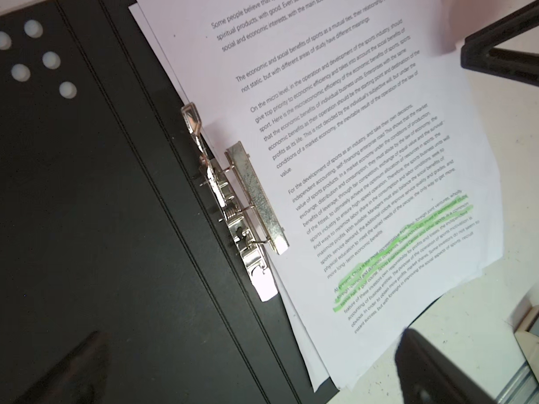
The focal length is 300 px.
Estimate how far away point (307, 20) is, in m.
0.199
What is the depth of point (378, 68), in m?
0.223
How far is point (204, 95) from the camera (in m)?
0.179
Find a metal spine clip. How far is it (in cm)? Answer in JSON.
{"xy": [253, 217], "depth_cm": 19.6}
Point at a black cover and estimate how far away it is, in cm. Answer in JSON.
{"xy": [21, 224], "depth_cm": 15.2}
